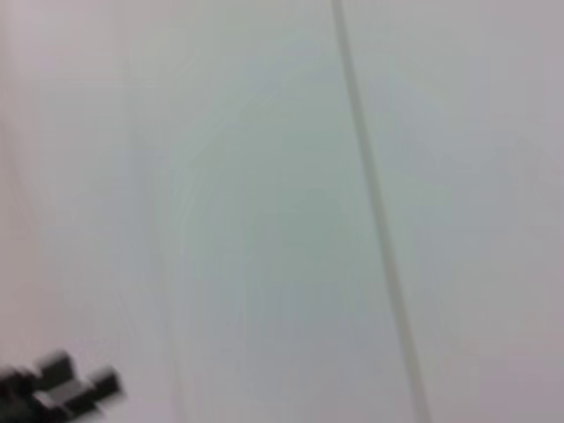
Q1. does point (271, 101) sit closer to the lens than point (176, 142) does
A: Yes
B: No
A1. A

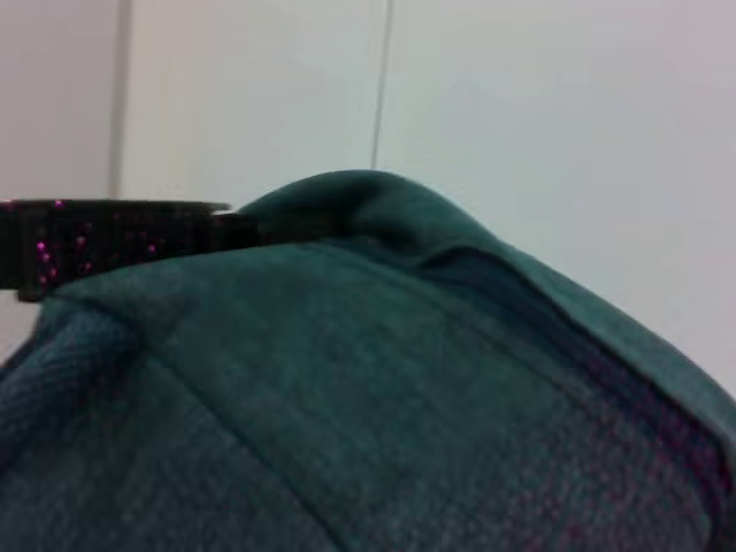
Q2. does point (665, 69) sit closer to the lens than point (317, 63) does
A: No
B: Yes
A2. B

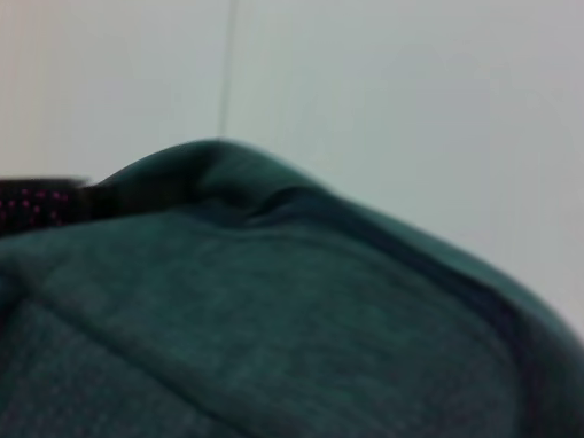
Q3. does point (413, 187) sit closer to the lens than point (547, 242) does
A: Yes
B: No
A3. B

